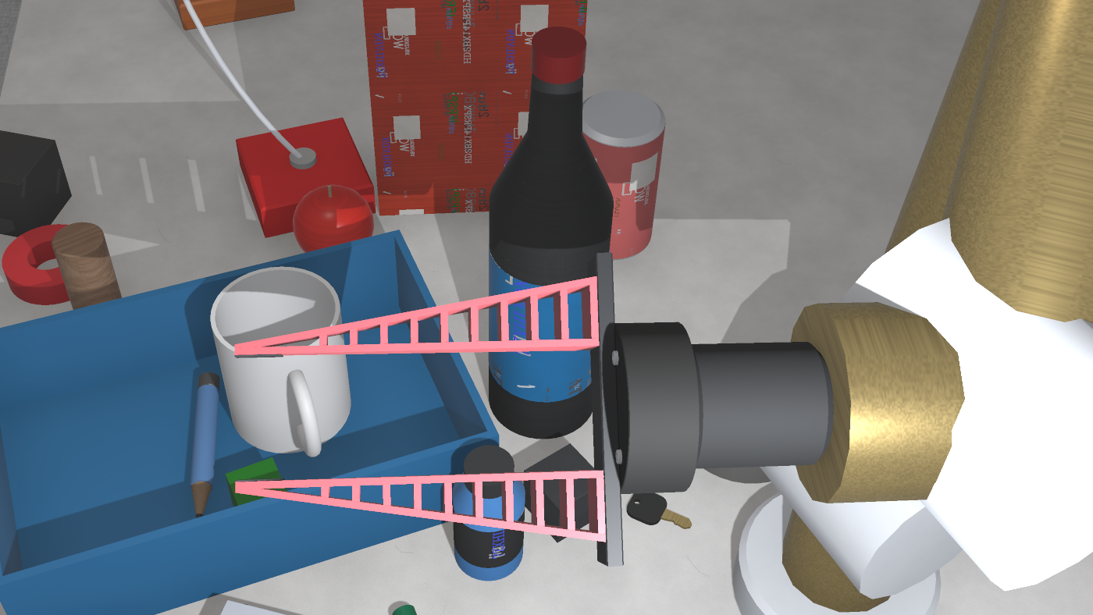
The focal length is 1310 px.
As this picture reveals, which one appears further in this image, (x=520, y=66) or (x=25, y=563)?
(x=520, y=66)

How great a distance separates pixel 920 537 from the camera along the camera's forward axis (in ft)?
2.283

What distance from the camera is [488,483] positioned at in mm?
764

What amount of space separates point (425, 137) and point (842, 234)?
344mm

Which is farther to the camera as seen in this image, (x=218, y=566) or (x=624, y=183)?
(x=624, y=183)

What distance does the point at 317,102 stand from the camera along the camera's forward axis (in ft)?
3.793

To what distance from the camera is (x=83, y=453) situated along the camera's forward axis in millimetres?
878

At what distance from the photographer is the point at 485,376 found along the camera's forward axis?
942mm

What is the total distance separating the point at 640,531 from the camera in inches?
33.60

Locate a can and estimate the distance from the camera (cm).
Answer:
[627,161], 95.3 cm

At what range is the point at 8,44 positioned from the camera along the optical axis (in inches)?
104.77

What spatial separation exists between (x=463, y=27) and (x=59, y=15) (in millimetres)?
507

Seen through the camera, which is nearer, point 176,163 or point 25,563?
point 25,563

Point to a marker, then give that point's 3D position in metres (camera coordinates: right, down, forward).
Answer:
(204, 440), at (-0.228, 0.089, 0.871)

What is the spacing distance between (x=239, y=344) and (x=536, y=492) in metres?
0.114

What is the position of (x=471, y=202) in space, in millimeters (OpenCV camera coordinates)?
(-61, -85, 1054)

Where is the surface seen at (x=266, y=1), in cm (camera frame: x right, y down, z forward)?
(-26.4, -28.9, 123.3)

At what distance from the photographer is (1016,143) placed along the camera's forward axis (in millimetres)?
456

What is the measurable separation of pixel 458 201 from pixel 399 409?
0.694 feet
